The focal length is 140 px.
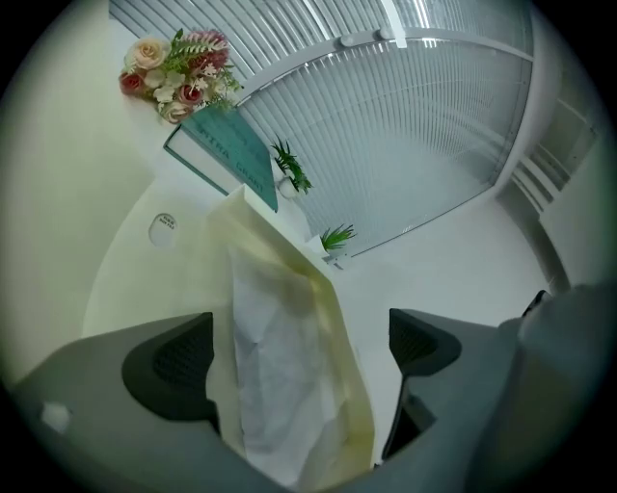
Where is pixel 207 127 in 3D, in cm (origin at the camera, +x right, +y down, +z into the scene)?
(-11.9, -14.1, 12.2)

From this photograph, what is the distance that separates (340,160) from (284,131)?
0.662 feet

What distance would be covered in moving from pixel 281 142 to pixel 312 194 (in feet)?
0.710

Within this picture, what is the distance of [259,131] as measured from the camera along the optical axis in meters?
0.329

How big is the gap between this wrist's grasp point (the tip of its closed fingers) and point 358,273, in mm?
1013

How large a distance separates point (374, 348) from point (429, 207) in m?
0.967

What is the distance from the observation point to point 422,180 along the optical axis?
1.827 ft

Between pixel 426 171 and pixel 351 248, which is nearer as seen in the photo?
pixel 426 171

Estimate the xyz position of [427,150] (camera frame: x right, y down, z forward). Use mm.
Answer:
(482, -389, 425)

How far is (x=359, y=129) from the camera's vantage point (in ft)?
1.162

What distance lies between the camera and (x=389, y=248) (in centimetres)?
100.1

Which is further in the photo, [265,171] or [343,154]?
[343,154]

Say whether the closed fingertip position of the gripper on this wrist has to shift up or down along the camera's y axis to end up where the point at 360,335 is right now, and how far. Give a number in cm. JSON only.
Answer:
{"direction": "down", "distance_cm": 54.4}

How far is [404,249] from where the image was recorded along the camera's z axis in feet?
3.161

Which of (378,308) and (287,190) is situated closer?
(287,190)

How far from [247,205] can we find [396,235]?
1.051 metres

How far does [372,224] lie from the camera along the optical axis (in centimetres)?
77.4

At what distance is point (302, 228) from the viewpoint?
1.728ft

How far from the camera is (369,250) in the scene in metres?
1.044

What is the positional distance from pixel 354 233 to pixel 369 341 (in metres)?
0.713

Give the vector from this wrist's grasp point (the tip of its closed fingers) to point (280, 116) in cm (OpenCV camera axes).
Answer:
(-8.3, -40.1, 19.6)

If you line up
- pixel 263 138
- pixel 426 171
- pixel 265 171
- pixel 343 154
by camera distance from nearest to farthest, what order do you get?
pixel 265 171 < pixel 263 138 < pixel 343 154 < pixel 426 171

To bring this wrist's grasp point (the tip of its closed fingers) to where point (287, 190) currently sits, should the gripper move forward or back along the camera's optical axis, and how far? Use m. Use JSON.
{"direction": "forward", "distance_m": 0.304}

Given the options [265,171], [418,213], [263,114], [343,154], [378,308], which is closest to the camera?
[265,171]

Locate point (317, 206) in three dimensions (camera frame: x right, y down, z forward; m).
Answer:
(0.039, -0.167, 0.592)

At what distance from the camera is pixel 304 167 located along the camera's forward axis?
0.439 m

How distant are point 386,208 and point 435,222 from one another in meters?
0.612
